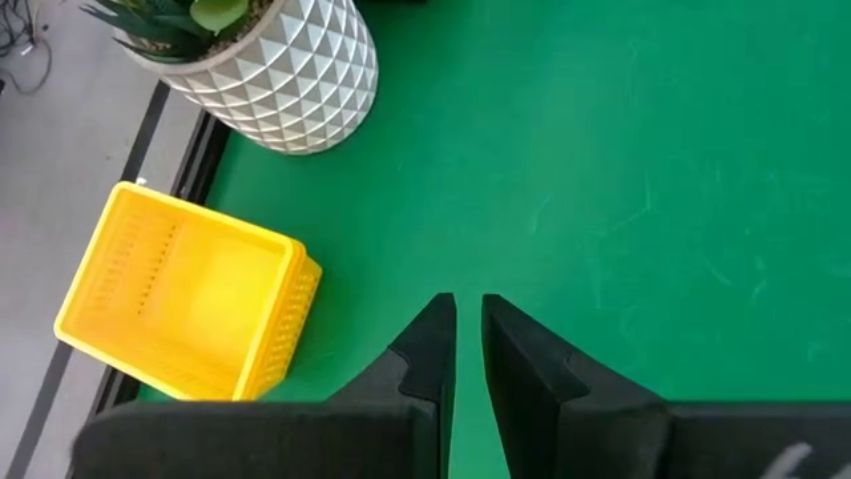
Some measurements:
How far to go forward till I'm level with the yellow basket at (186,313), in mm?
198 mm
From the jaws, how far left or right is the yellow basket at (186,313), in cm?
20.1 cm to the left
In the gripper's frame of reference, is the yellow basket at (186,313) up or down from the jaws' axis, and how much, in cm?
11.0 cm down
